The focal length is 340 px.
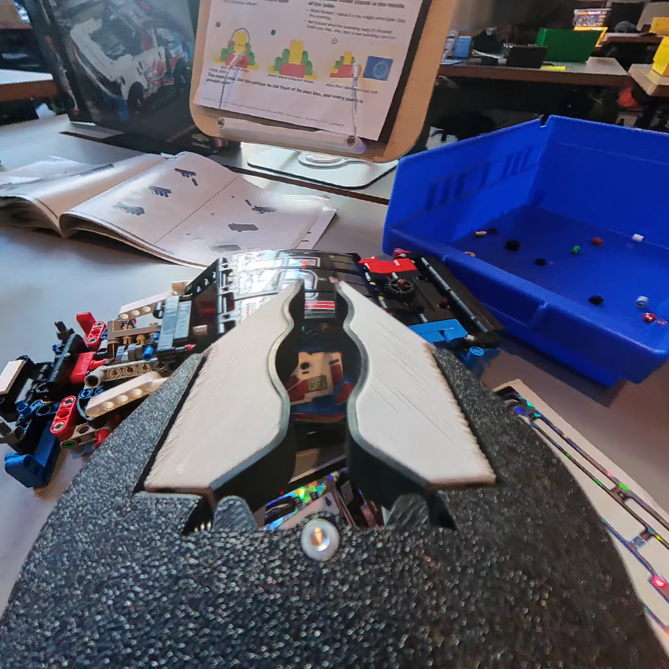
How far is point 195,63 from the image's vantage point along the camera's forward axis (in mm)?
468

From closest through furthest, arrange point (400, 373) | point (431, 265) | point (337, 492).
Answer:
1. point (400, 373)
2. point (337, 492)
3. point (431, 265)

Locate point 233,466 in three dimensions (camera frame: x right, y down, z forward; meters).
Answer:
(-0.020, 0.025, 0.067)

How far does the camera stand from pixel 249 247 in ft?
1.18

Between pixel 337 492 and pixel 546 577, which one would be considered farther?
pixel 337 492

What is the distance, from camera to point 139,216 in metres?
0.36

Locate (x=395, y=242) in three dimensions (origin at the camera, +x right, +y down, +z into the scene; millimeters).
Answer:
(53, -80, 295)

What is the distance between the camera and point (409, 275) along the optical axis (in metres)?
0.25

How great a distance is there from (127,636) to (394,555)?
1.40 inches

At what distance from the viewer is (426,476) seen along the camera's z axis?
0.218ft

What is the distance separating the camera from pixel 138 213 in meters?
0.36

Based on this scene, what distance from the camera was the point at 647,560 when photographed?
166mm

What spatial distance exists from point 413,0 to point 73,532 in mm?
533

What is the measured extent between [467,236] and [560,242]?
0.10 meters

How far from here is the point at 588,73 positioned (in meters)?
1.15

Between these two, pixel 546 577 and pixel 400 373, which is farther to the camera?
pixel 400 373

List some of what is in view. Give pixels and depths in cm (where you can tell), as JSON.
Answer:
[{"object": "tan stand", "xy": [419, 57], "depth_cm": 38.3}, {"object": "worktop", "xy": [3, 256], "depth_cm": 33.5}, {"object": "half-built lego car", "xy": [312, 287]}, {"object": "dark car-printed set box", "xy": [113, 35], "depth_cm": 55.9}, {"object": "booklet", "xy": [179, 204], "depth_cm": 39.0}]
